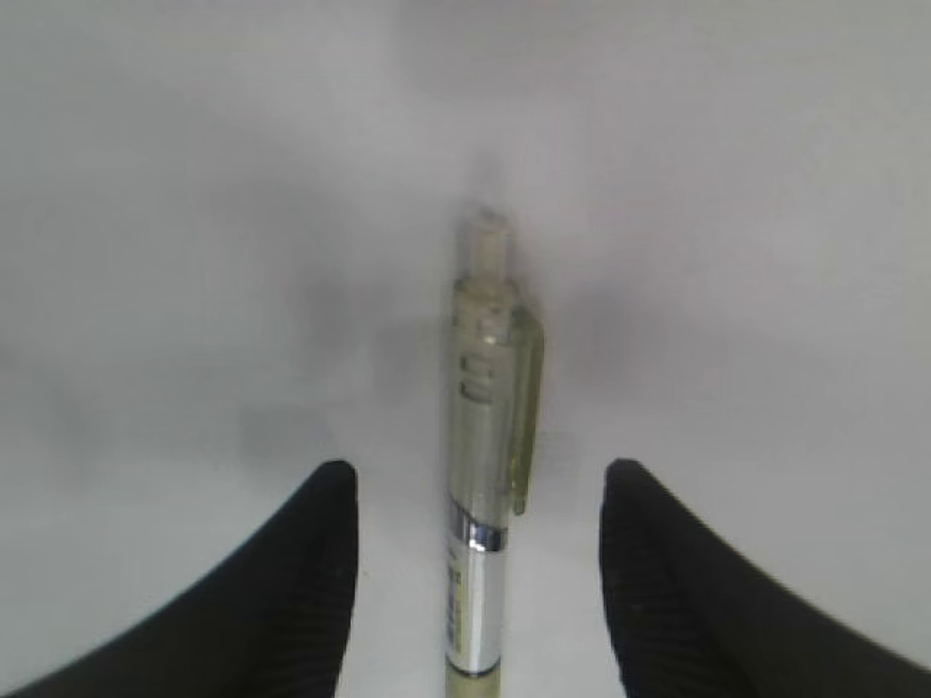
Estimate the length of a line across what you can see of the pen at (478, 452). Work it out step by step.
Physical size ~ 1.6 cm
Opposite edges: (447, 452), (533, 453)
Apparent size = sqrt((533 - 447)**2 + (453 - 452)**2) = 86 px
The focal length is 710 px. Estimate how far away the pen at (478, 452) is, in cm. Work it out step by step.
Depth = focal length * physical size / apparent size = 710 * 1.6 / 86 = 13.2 cm
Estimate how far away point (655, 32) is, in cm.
10.2
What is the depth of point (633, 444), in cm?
13.3
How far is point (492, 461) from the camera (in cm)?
12.6
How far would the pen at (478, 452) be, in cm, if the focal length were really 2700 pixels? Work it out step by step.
Depth = focal length * physical size / apparent size = 2700 * 1.6 / 86 = 50.2 cm
